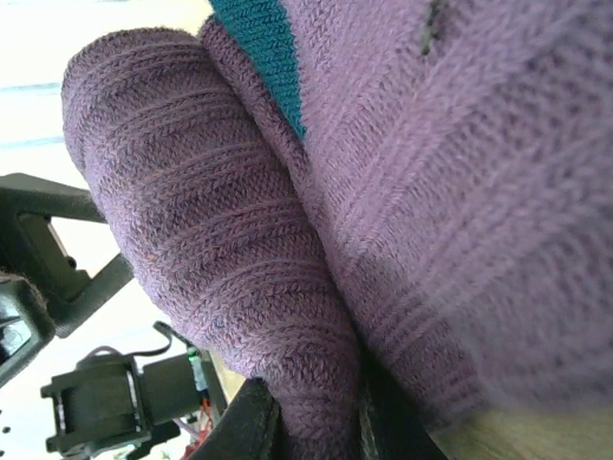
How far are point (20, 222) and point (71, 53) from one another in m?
0.56

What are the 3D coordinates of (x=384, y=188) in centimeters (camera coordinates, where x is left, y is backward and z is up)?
(-1.3, -7.5, 0.7)

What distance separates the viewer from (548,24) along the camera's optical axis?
45 millimetres

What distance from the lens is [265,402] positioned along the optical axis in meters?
0.08

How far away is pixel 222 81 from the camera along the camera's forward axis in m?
0.10

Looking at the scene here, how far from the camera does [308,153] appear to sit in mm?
93

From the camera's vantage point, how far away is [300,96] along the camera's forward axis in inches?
3.59

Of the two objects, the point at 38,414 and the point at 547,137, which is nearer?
the point at 547,137

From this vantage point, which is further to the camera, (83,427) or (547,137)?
(83,427)

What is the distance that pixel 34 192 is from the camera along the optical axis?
0.544 ft

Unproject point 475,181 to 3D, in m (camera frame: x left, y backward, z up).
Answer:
(-0.021, -0.057, 0.006)

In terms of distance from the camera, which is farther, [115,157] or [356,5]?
[115,157]

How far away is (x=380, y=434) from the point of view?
66mm

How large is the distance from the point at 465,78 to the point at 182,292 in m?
0.06

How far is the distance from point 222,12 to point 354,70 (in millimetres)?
40

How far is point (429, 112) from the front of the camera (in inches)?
2.45

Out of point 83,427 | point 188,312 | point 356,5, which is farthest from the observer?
point 83,427

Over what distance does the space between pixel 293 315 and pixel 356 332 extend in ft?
0.05

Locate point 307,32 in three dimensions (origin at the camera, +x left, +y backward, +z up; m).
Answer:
(0.000, -0.084, 0.036)

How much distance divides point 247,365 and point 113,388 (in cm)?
43.7

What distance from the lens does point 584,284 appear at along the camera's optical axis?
4.7 centimetres

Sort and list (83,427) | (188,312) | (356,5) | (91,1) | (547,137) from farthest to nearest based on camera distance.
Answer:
(91,1) > (83,427) > (188,312) > (356,5) > (547,137)

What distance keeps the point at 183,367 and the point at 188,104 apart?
450 millimetres
